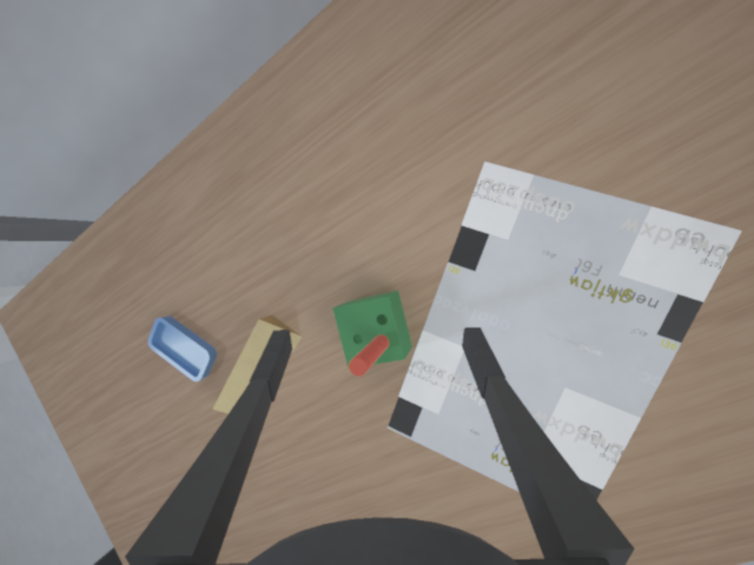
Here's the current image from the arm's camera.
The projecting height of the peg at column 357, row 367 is 0.068 m.
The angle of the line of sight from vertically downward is 18 degrees.
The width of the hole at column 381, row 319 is 0.011 m.
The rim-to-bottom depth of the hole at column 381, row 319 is 0.005 m.
